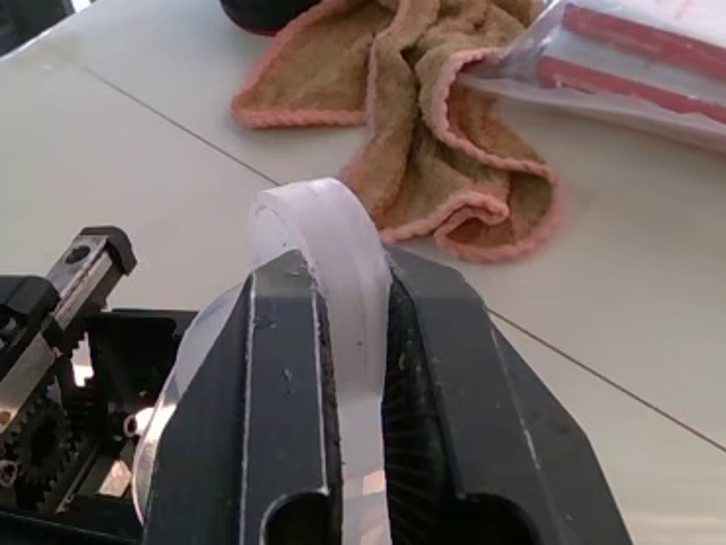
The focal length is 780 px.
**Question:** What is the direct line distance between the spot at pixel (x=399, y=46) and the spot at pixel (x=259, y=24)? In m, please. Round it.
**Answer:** Roughly 0.14 metres.

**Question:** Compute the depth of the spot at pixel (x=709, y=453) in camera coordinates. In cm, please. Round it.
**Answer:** I'd say 32 centimetres.

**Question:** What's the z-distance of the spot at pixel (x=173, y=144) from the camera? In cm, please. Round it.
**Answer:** Maybe 54 centimetres.

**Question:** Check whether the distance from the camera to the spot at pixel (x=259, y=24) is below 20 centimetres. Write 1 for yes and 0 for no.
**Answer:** 0

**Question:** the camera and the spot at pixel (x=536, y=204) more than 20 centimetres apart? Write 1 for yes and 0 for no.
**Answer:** 1

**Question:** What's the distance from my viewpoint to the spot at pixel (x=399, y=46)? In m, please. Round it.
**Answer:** Somewhere near 0.49 metres.

